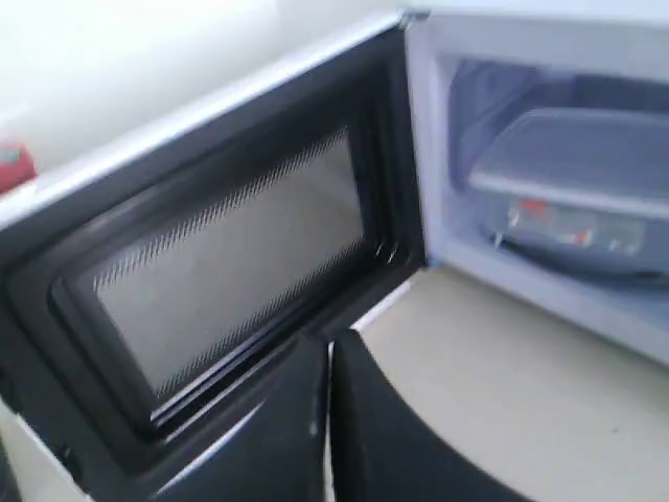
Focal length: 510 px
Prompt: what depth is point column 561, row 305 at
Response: 17.7in

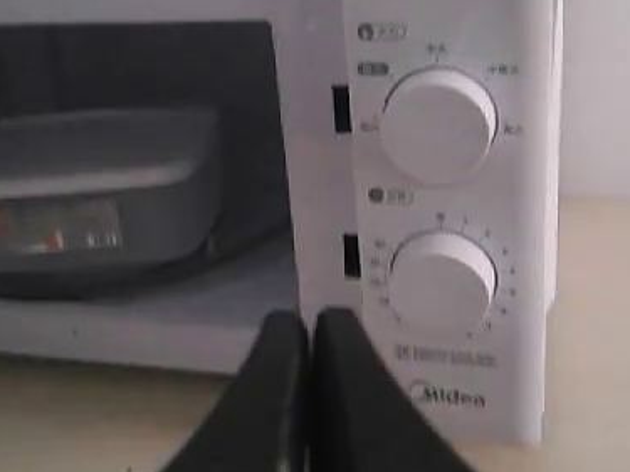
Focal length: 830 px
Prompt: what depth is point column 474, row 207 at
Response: 13.9in

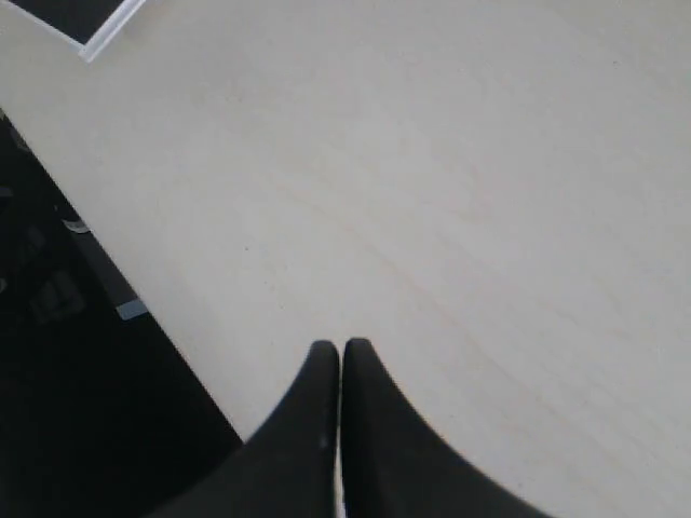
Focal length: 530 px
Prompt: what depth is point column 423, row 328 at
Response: 7.7in

